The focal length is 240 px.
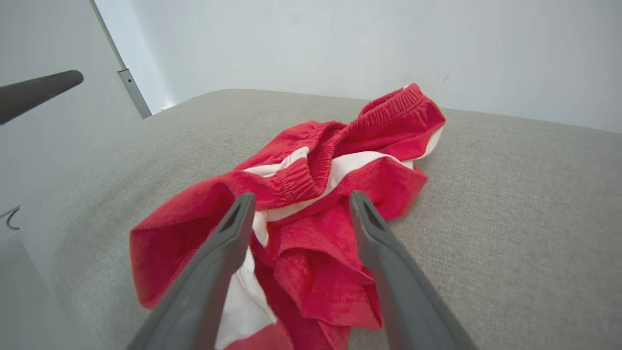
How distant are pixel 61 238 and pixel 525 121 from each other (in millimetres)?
582

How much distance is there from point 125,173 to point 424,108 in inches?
14.44

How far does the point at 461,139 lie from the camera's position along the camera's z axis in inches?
10.80

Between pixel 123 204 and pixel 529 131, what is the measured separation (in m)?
0.491

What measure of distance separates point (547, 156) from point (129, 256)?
41.7 centimetres

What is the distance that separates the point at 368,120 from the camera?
0.196 meters

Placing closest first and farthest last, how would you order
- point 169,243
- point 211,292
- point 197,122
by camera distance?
point 211,292 < point 169,243 < point 197,122

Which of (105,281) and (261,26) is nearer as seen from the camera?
(105,281)

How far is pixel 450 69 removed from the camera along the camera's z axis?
487 mm

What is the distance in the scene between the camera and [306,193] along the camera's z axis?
0.146 meters

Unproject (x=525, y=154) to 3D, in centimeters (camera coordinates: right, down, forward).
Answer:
(22.3, -2.0, 24.1)

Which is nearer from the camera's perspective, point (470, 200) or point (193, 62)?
point (470, 200)

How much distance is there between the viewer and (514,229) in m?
0.171

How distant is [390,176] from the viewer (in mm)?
167

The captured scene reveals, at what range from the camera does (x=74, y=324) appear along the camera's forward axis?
0.170 meters

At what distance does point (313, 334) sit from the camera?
0.129 m

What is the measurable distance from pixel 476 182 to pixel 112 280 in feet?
1.067

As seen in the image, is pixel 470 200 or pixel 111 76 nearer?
pixel 470 200

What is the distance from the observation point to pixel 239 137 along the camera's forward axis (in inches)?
12.96

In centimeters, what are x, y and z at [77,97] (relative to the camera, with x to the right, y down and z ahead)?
(-87.5, -28.7, 86.1)

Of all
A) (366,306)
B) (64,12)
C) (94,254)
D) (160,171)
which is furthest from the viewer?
(64,12)

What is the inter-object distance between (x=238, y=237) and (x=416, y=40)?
0.564 metres

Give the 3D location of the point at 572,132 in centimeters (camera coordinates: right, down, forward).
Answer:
(32.6, -5.1, 28.1)
